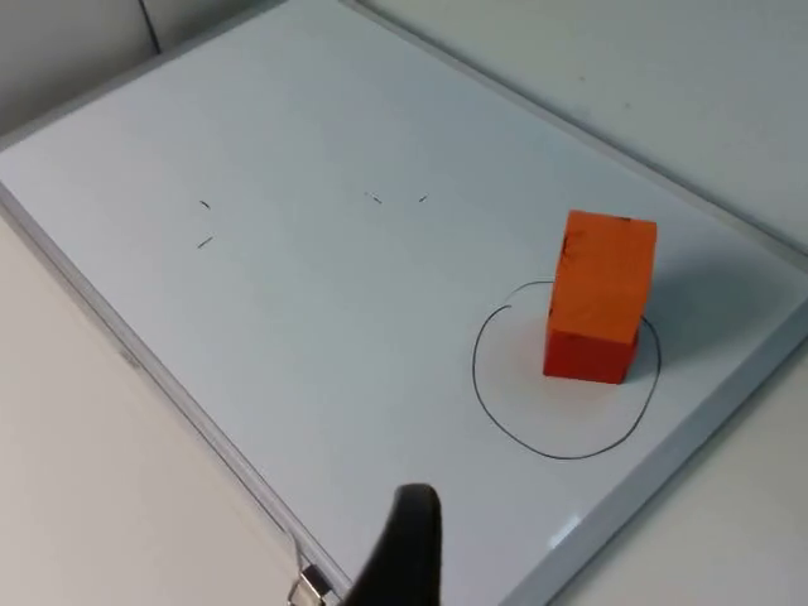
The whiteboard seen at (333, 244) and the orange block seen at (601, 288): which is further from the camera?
The whiteboard
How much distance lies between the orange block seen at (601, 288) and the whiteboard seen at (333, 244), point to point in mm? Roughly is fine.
231 mm
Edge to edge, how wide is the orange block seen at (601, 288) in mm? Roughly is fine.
49 mm
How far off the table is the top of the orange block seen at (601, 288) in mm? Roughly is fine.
106 mm
